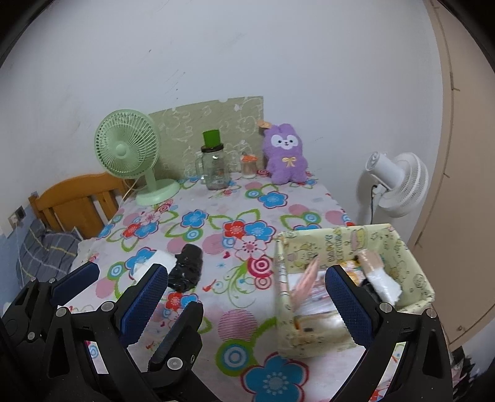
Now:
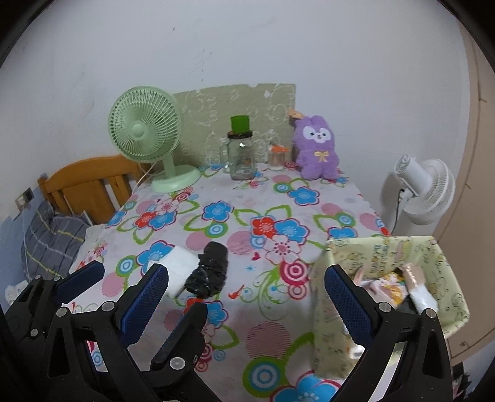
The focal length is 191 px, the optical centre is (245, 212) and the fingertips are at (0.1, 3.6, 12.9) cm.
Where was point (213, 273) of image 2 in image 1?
[188, 270]
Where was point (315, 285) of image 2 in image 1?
[274, 275]
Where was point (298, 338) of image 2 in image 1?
[263, 322]
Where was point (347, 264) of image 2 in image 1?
[303, 255]
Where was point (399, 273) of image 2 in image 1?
[356, 260]
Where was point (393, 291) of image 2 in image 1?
[348, 275]
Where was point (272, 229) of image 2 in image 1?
[241, 231]
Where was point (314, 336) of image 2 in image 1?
[278, 321]
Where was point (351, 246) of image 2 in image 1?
[302, 237]
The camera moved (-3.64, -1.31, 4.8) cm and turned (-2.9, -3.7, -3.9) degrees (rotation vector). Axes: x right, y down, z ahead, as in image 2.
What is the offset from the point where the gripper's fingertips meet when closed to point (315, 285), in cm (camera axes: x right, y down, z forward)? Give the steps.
In image 1: (274, 275)
Lens distortion: too large to triangulate
Depth ≈ 22.5 cm
Right of the camera ≈ 9.1 cm
Down from the camera ≈ 9.7 cm
Offset = (right, down, depth) - fingertips = (9.1, 9.7, 22.5) - (0.1, 3.6, 12.9) = (9.0, 6.1, 9.6) cm
Between the fingers? no
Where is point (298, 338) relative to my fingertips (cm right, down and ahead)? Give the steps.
In image 1: (263, 322)
Lens distortion: too large to triangulate
Depth ≈ 20.2 cm
Right of the camera ≈ 6.8 cm
Down from the camera ≈ 16.4 cm
Offset = (right, down, depth) - fingertips = (6.8, 16.4, 20.2) - (0.1, 3.6, 12.9) = (6.7, 12.8, 7.3) cm
Between the fingers? no
